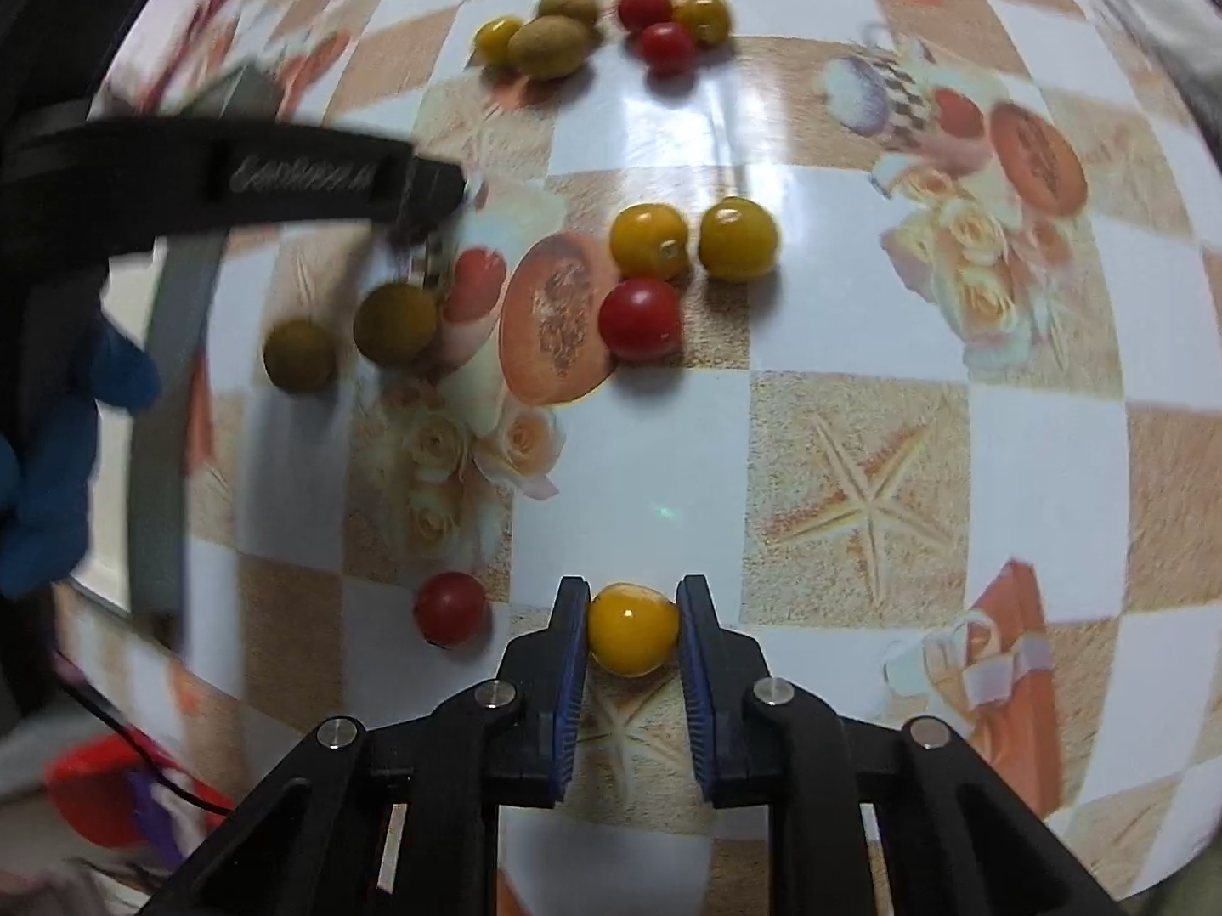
How wide is the red cherry tomato @ x=640, y=313 from the gripper's point of view in mm? Roughly is fine.
Roughly 20 mm.
The yellow tomato @ x=630, y=620 — depth in mm? Roughly is fine.
I'd estimate 108 mm.
